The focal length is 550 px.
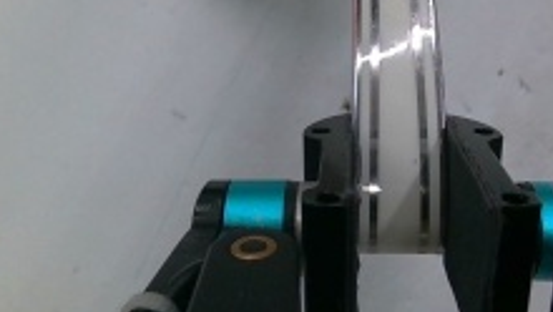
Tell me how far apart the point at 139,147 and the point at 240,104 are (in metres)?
0.036

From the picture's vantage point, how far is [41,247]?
187 millimetres

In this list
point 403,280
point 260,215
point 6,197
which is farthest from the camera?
point 6,197

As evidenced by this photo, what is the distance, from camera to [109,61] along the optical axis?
19.4 centimetres

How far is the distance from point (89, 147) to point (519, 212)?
153 millimetres

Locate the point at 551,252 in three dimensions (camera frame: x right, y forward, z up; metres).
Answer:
(0.038, 0.071, -0.013)

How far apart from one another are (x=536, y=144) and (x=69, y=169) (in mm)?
153

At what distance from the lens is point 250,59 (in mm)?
186

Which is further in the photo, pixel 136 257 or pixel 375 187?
pixel 136 257

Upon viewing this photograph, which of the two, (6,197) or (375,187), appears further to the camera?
(6,197)

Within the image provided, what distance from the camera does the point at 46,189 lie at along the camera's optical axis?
19.0 centimetres

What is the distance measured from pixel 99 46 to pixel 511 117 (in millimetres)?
141

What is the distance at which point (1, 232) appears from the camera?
19.0 centimetres

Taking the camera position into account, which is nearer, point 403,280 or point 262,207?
point 262,207

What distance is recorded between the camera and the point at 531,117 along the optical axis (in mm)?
167

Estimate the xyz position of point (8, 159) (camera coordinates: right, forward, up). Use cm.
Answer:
(-8.8, 19.4, -0.1)

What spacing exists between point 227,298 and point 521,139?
135 mm

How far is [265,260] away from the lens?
0.071 metres

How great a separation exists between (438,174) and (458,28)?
0.344 feet

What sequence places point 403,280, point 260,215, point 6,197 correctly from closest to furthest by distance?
point 260,215
point 403,280
point 6,197

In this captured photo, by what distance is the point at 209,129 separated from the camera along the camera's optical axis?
0.184 meters

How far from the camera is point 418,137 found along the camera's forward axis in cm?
8.8

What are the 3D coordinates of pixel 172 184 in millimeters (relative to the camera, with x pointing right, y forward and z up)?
(-33, 183, -9)
